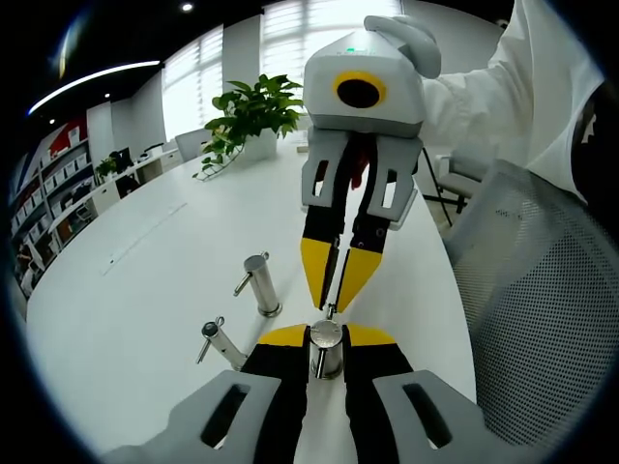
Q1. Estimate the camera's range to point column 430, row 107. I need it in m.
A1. 0.142

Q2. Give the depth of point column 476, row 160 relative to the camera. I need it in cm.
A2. 150.6

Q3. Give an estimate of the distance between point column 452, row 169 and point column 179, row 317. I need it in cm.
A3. 225.7

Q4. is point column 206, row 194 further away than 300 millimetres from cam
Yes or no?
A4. yes

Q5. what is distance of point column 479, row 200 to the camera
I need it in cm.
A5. 22.6

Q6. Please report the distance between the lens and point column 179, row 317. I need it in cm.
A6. 17.7

